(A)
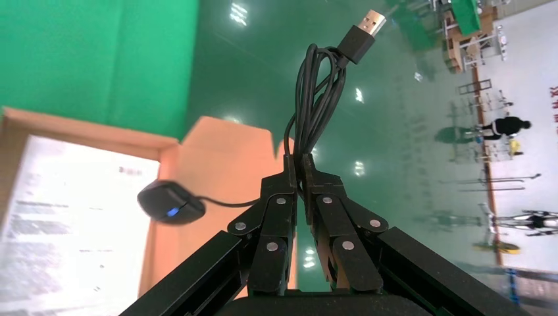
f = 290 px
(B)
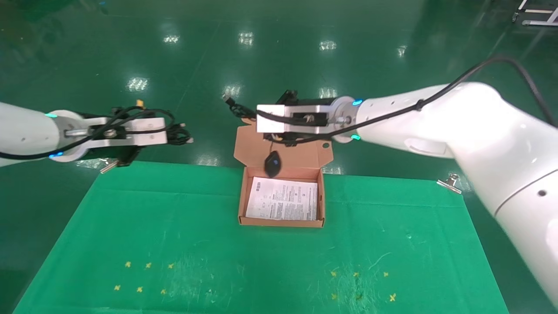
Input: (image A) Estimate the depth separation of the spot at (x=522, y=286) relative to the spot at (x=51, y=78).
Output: 392.8cm
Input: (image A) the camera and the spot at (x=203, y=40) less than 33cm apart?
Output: No
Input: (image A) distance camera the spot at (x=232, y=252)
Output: 9.1cm
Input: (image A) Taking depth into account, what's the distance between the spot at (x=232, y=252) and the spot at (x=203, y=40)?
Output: 51.9cm
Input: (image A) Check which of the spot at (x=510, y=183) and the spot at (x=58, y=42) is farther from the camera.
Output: The spot at (x=510, y=183)
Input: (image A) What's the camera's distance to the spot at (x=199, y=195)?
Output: 38.6cm
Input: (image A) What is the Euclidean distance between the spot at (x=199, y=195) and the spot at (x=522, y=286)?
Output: 569.0cm
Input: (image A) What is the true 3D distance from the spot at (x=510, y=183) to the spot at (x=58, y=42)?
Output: 544.5cm
